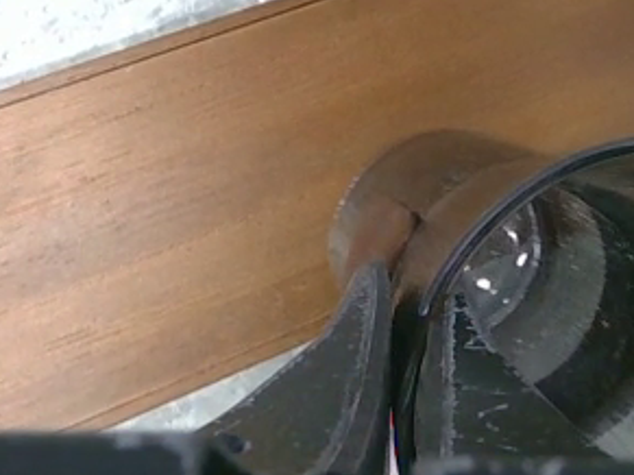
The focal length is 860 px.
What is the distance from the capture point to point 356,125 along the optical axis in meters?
0.267

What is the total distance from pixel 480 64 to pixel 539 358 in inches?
4.25

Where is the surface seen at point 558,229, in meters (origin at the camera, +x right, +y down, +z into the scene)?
(0.061, -0.002, 0.210)

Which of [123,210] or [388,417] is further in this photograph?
[123,210]

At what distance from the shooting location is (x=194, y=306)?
0.263 meters

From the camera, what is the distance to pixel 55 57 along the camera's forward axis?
284 millimetres

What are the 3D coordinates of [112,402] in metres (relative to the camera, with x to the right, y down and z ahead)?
(-0.058, 0.047, 0.262)

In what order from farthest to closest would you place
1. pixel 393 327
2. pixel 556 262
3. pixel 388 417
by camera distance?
pixel 556 262 > pixel 393 327 > pixel 388 417

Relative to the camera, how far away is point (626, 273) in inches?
7.47

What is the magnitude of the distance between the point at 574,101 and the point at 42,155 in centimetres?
16.4

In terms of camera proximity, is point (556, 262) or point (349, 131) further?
point (349, 131)

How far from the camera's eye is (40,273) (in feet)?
0.852

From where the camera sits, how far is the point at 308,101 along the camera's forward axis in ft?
0.870

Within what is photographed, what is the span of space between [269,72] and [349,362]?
0.176 m

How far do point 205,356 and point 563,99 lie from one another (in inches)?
5.47

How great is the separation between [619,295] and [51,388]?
6.40 inches

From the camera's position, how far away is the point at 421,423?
0.273 feet

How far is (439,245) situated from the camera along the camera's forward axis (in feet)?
0.446

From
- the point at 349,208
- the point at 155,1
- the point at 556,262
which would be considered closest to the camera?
the point at 556,262

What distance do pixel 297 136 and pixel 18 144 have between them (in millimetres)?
79

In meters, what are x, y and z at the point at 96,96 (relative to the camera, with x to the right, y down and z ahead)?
(-0.063, -0.041, 0.260)

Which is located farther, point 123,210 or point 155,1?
point 155,1

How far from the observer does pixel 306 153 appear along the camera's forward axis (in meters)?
0.265
